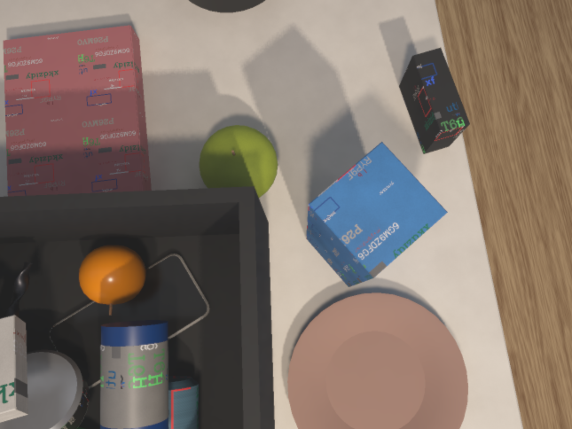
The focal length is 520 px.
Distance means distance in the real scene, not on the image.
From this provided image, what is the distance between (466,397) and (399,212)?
0.25 metres

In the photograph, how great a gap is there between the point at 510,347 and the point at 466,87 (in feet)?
2.16

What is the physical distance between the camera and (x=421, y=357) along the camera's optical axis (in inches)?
20.41

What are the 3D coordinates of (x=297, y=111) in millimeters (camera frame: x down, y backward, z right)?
(-113, -571, 13)

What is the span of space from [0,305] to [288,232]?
30.4 cm

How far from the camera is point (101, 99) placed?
54.8 cm

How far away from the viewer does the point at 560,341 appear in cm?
123.1

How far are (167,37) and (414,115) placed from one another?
28.9cm

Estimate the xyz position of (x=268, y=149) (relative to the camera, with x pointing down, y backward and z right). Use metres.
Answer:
(-0.063, -0.505, -0.017)

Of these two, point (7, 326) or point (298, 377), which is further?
point (298, 377)

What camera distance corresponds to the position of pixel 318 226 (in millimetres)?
395

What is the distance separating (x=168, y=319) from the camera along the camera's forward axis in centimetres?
52.7

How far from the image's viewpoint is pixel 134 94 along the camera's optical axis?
54.8 centimetres

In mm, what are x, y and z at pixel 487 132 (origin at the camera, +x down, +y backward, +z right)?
(-210, -1323, 515)

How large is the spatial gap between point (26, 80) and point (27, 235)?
0.559 ft

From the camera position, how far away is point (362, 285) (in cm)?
53.7

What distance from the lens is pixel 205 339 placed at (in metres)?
0.53

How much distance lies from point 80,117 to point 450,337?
1.429ft

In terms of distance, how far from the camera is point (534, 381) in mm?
1217
